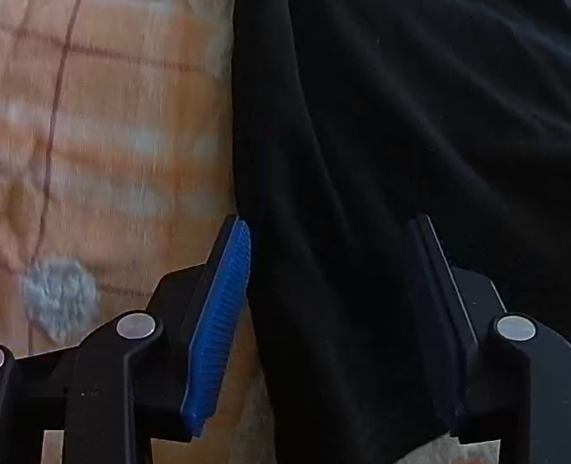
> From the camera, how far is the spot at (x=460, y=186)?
7.3 inches.
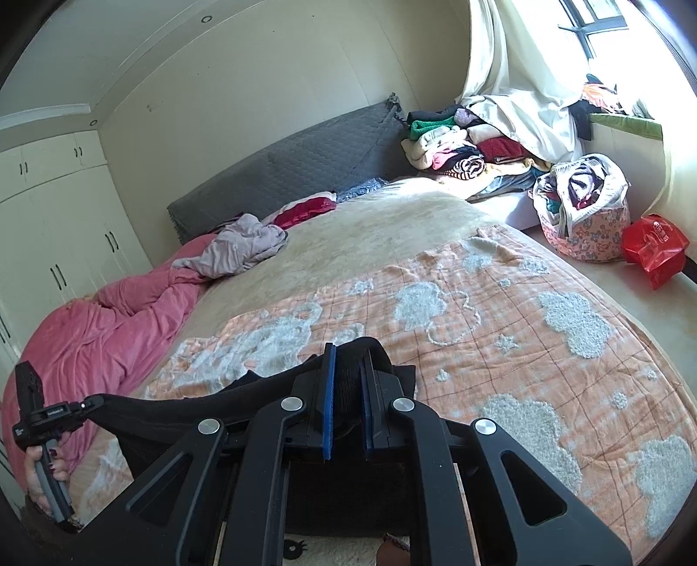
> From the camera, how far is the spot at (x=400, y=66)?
64.7 inches.
